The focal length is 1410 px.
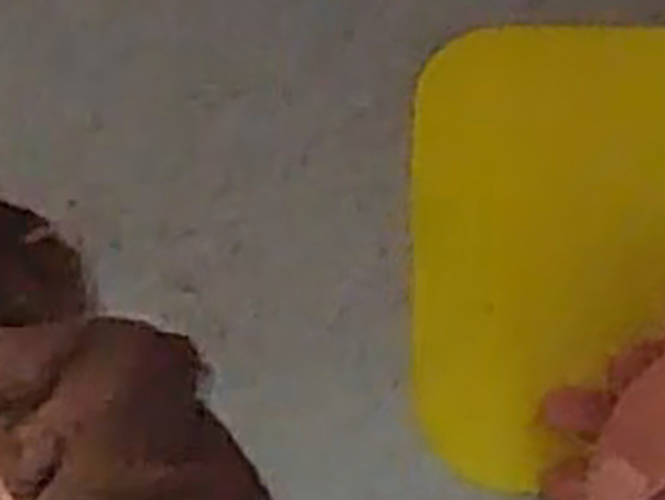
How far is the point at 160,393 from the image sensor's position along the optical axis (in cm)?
35.5

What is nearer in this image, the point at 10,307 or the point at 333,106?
the point at 10,307

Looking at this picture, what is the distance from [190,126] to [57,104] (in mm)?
39

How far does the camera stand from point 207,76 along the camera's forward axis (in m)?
0.406

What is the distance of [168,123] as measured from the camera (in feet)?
1.317

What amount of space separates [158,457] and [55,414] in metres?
0.028

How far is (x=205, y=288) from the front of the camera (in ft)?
1.270

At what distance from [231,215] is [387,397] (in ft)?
0.219

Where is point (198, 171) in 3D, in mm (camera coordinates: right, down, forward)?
(-38, -22, 397)

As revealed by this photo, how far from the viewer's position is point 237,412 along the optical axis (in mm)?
374

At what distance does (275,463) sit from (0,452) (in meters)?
0.074

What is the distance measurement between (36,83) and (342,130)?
8.9 centimetres

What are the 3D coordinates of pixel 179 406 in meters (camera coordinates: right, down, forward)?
(-0.039, 0.040, 0.356)

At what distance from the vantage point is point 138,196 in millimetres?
393

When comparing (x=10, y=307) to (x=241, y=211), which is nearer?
(x=10, y=307)

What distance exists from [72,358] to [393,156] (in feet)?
0.370

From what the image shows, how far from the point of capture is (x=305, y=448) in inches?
14.62

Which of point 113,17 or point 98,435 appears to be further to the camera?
point 113,17

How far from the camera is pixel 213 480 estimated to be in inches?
13.93

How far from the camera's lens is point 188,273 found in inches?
15.27

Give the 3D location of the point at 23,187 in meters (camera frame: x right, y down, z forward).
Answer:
(-0.086, -0.018, 0.391)
